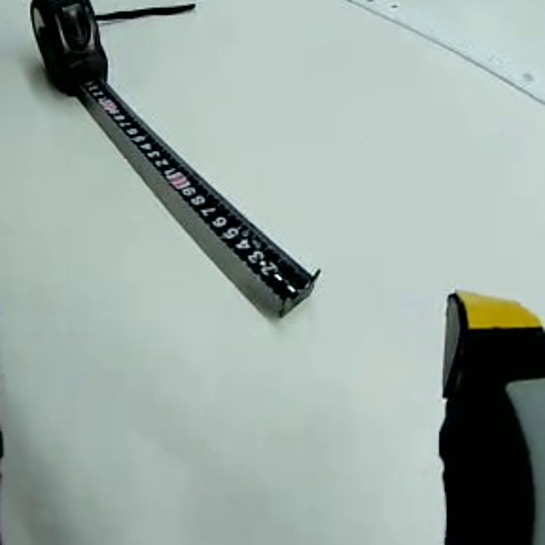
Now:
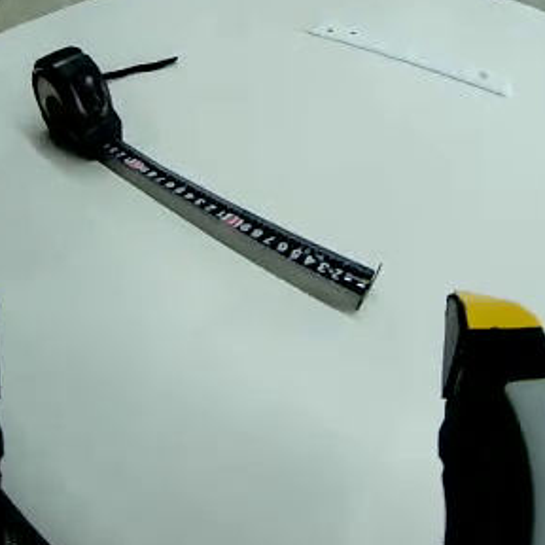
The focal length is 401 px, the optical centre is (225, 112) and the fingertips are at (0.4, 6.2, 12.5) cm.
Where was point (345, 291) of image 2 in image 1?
[270, 292]
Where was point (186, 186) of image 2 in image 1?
[147, 135]
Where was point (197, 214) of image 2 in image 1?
[147, 168]
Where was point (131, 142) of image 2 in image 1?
[112, 83]
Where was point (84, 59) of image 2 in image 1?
out of view
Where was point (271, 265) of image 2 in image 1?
[204, 241]
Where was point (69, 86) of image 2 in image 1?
[54, 16]
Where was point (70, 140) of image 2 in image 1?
[54, 73]
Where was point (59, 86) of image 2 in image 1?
[47, 16]
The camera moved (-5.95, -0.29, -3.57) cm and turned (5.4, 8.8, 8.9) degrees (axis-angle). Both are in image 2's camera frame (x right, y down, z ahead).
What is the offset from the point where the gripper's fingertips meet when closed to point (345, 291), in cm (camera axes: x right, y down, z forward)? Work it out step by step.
In image 1: (270, 292)
Lens distortion: too large to triangulate
Depth ≈ 20.7 cm
Right of the camera ≈ 6.9 cm
Down from the camera ≈ 10.3 cm
From the fingertips = (right, down, depth) - fingertips = (6.9, 10.3, 20.7) - (0.4, 6.2, 12.5) = (6.5, 4.1, 8.2) cm
Would closing now pinch that exact spot? no
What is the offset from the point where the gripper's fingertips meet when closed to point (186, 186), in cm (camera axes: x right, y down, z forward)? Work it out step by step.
In image 1: (147, 135)
Lens distortion: small
Corrected for the turn = (147, 135) rotated by (-5.4, -8.8, -8.9) degrees = (87, 192)
Parallax in x = 87 - 186 = -99 px
Pixels from centre = 87 - 225 = -138 px
Depth = (focal length · move right - pixels from centre · move ahead) / parallax = (401 · (-5.95) - (-138) · (-3.57)) / (-99) = (-2385.95 - 492.66) / (-99) = -2878.61 / (-99) = 29.1 cm
Right of the camera = (x - centre x) · depth / focal length = (186 - 225) · 29.1 / 401 = -2.8 cm
Down from the camera = (y - centre y) · depth / focal length = (186 - 112) · 29.1 / 401 = 5.4 cm
From the fingertips = (right, down, depth) - fingertips = (-2.8, 5.4, 29.1) - (0.4, 6.2, 12.5) = (-3.2, -0.8, 16.6) cm
Would closing now pinch that exact spot? no
